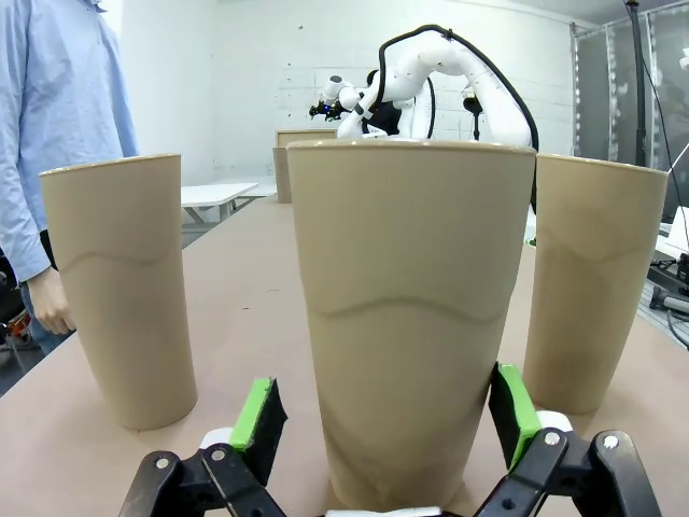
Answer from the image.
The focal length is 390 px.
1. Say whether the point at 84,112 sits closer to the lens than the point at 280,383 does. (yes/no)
No.
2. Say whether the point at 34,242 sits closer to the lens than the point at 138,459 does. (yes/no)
No.
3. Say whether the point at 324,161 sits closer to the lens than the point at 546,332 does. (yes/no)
Yes.
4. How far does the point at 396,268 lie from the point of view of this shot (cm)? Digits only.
9
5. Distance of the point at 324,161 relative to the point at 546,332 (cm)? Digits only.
19
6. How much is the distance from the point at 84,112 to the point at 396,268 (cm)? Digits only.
76
